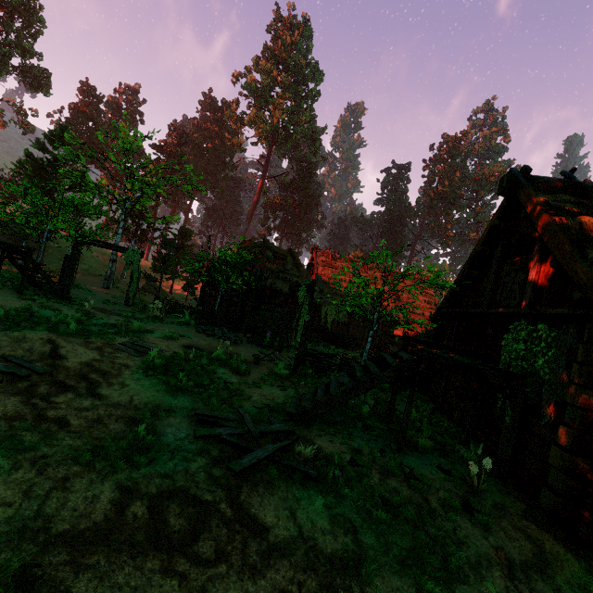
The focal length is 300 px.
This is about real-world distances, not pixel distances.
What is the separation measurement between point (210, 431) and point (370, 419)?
4.24 metres

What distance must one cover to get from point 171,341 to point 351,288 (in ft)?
24.4

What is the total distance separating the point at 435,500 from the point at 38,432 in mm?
6409

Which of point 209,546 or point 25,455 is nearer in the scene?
point 209,546

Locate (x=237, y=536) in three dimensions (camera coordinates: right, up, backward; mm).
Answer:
(-701, -2865, -3533)

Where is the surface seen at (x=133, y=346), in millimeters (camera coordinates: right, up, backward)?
(-5270, -1607, -9609)

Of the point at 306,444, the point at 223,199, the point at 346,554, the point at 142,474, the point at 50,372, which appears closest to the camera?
the point at 346,554

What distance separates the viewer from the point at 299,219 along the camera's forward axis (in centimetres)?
5862

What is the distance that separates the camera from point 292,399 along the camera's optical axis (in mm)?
7570

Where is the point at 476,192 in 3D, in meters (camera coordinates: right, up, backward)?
(37.68, 21.80, -62.00)

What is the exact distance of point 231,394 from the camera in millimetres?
7590

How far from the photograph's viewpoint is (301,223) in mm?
60562

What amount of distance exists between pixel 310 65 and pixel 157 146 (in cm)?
3107

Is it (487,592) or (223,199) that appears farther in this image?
(223,199)

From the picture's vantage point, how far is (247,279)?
17.7 m

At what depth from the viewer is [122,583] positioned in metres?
2.75

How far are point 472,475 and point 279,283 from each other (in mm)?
15131

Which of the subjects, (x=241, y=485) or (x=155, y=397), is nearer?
(x=241, y=485)

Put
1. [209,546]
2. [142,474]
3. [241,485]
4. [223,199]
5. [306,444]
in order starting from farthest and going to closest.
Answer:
[223,199] → [306,444] → [241,485] → [142,474] → [209,546]

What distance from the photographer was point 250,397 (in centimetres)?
757

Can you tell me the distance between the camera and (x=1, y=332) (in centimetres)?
762

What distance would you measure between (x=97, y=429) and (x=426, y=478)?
593 cm

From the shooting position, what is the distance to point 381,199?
222 ft
